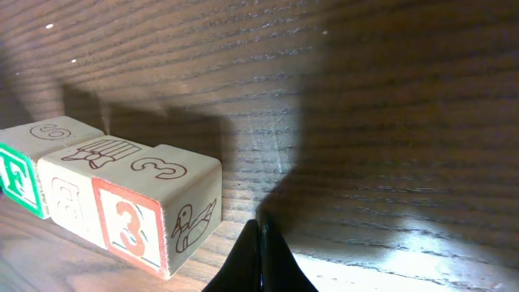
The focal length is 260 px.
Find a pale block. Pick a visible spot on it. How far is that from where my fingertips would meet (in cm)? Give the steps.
Where the fingertips would meet: at (256, 241), depth ≈ 9.5 cm
Pale block: at (159, 195), depth ≈ 7.2 cm
Ahead = object depth - fingertip depth = 7.2 - 9.5 = -2.3 cm
Right of the fingertips ≈ -2.7 cm
Down from the fingertips ≈ -2.1 cm
Straight-line distance = sqrt(ahead^2 + right^2 + down^2) = sqrt((-2.3)^2 + (-2.7)^2 + (-2.1)^2) = 4.1 cm
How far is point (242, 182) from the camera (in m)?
0.09
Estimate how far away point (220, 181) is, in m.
0.10
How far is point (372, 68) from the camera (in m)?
0.06
